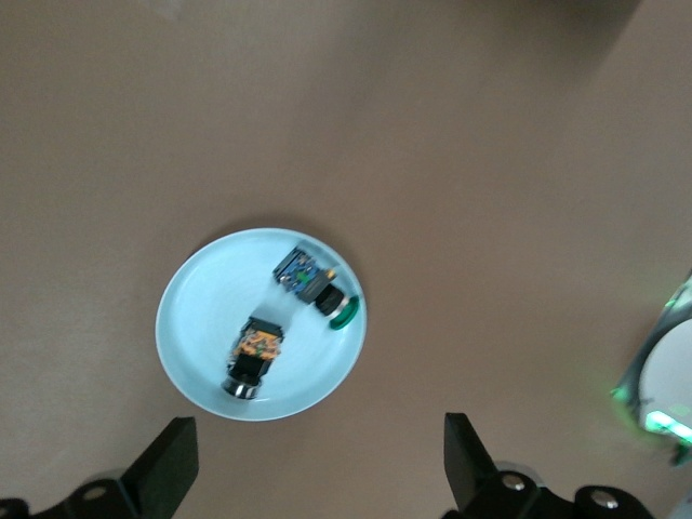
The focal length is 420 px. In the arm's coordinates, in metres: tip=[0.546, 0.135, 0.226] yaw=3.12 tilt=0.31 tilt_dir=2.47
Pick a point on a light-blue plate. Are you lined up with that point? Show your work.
Light-blue plate: at (224, 285)
Where the gripper would land: (276, 273)
Error right in the image ≈ -0.046 m
Error up in the image ≈ -0.013 m
Image right, in the arm's axes = (cos(yaw), sin(yaw)) = (cos(3.12), sin(3.12)) = (-1.000, 0.022)
Image up, in the arm's axes = (-sin(yaw), cos(yaw)) = (-0.022, -1.000)
Move = error right × image right + error up × image up = -0.046 × (-1.000, 0.022) + (-0.013) × (-0.022, -1.000) = (0.046, 0.012) m
Target = tip + move = (0.546, 0.135) + (0.046, 0.012) = (0.592, 0.147) m
Length of the move = √(0.046² + 0.012²) = 0.048 m
Lined up (within 0.02 m)? 0.048 ≥ 0.02, so no
